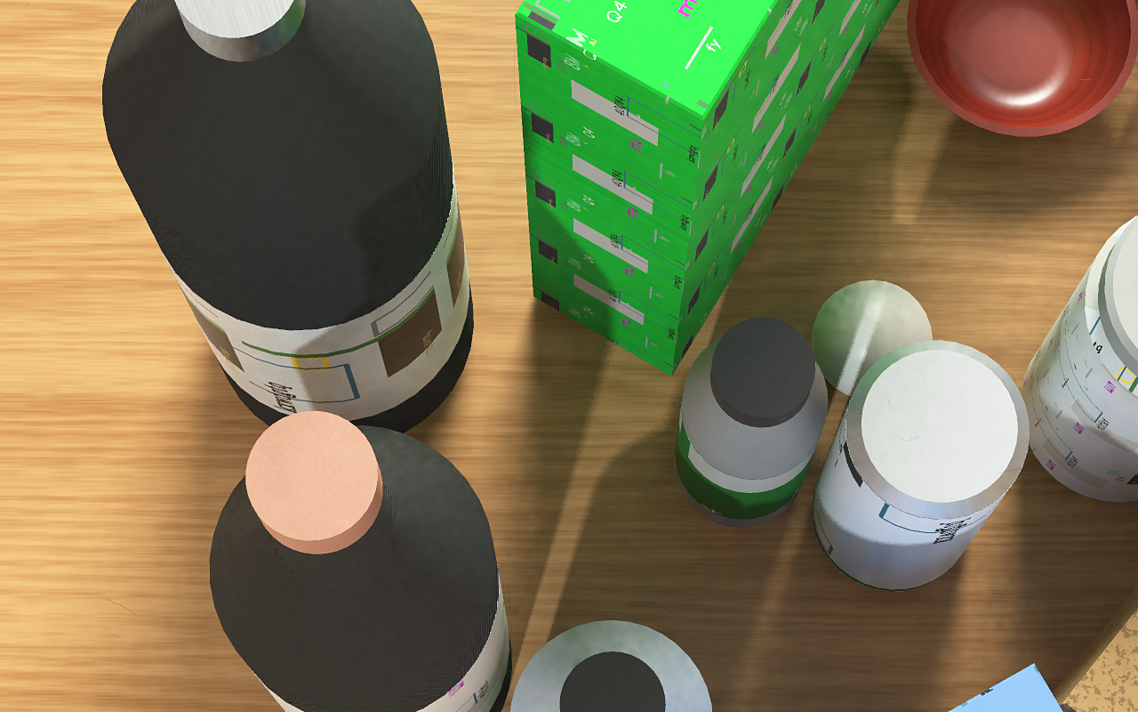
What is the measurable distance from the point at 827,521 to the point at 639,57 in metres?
0.246

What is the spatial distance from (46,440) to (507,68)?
203 millimetres

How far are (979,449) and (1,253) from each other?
354 mm

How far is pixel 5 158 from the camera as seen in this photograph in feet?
3.207

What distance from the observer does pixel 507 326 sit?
3.155 feet

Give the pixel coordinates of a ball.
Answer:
(864, 329)

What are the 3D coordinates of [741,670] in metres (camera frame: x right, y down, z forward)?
(0.057, 0.103, 0.932)

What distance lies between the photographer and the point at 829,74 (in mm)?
909

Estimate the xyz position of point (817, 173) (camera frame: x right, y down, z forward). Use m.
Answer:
(0.085, -0.063, 0.975)

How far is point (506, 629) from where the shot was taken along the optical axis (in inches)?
33.92

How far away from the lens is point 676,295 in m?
0.860

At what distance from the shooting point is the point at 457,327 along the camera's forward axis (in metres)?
0.905

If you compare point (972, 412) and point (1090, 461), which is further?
point (1090, 461)

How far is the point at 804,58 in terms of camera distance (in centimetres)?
82.2

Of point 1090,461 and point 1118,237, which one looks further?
point 1090,461

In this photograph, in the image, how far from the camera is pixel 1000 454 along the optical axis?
81.3 cm

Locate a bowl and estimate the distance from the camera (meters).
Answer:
(1024, 59), 0.980 meters

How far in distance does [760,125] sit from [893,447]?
100 millimetres

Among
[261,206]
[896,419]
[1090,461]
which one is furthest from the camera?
[1090,461]
